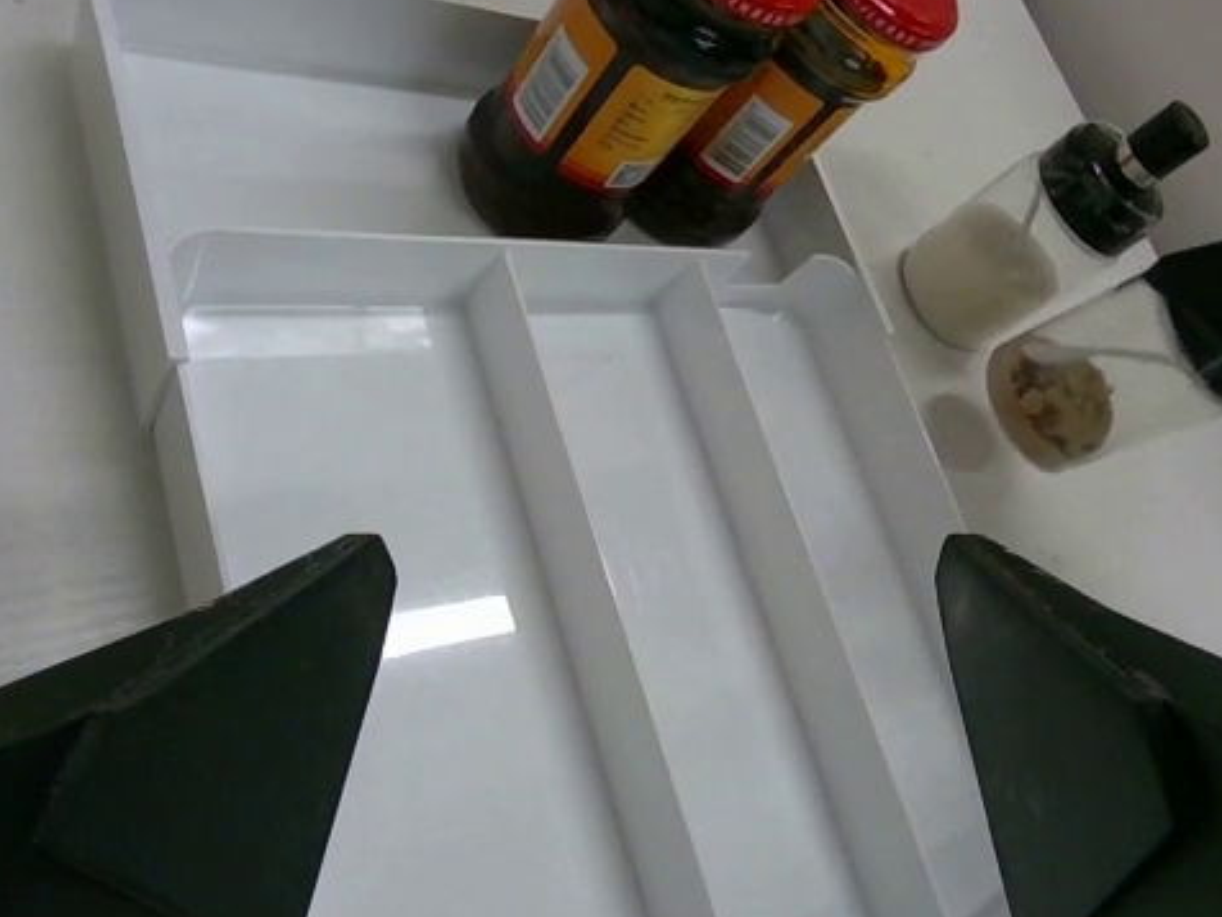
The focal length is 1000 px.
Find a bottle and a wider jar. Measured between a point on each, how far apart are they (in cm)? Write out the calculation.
Bottle: pixel (1079, 201), depth ≈ 43.2 cm
Wider jar: pixel (679, 1), depth ≈ 27.3 cm
Difference in the image plane ≈ 17.2 cm
Depth difference = 43.2 - 27.3 = 15.9 cm
Total distance = sqrt(difference in the image plane^2 + depth difference^2) = sqrt(17.2^2 + 15.9^2) = 23.4 cm
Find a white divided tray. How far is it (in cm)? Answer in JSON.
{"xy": [663, 802], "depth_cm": 27.6}
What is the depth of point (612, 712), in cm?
29.0
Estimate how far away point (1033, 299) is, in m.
0.470
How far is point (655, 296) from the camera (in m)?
0.377
